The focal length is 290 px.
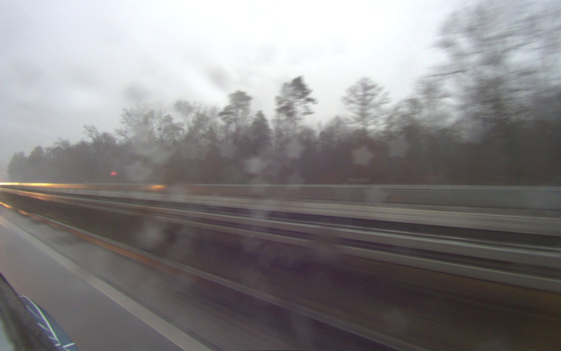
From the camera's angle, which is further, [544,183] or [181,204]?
[181,204]

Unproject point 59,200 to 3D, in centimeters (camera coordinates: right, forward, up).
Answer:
(-946, 1272, -109)

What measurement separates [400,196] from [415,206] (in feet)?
0.62

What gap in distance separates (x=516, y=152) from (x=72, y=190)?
36.9 m

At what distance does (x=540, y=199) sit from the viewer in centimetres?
253

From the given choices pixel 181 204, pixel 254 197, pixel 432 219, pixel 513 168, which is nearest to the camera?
pixel 432 219

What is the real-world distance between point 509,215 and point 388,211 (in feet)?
3.58

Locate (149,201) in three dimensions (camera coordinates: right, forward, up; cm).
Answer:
(-376, 861, -76)

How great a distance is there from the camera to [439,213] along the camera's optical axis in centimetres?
322

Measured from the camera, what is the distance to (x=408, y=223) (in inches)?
150

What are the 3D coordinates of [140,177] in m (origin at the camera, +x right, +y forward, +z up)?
(-33.02, 70.79, -0.74)

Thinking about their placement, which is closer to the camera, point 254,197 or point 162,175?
point 254,197

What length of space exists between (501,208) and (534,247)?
1.67 feet

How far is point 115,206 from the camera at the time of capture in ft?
27.4

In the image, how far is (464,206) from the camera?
291cm

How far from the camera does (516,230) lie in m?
3.03

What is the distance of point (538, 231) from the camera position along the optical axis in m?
2.94

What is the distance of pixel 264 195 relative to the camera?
468 centimetres

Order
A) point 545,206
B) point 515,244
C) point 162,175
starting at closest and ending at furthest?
point 545,206, point 515,244, point 162,175

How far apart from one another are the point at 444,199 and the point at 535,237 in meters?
0.99

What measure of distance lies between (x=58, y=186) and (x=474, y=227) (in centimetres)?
1603

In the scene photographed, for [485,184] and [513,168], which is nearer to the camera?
[485,184]

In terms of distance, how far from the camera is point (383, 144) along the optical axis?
30.0 metres
